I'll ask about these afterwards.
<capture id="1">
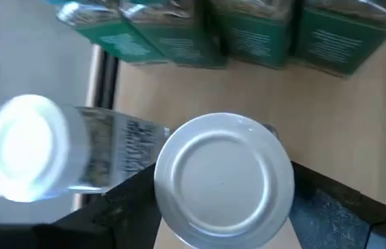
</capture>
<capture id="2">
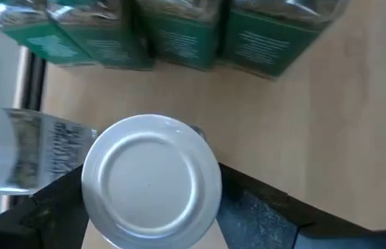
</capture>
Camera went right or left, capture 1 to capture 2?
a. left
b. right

b

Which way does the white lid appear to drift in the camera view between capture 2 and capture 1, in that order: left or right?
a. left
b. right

b

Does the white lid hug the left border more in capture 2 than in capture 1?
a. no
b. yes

b

